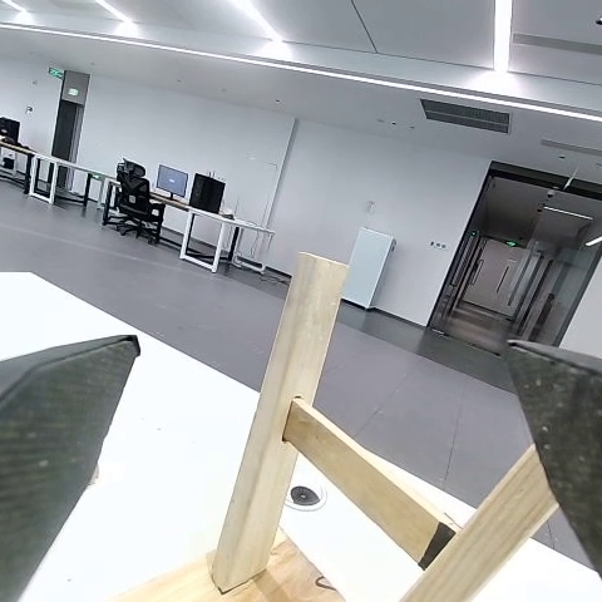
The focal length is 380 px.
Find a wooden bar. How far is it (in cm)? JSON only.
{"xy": [414, 523], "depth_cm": 18.5}
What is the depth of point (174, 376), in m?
0.52
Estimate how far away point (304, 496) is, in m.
0.37
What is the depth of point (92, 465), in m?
0.07
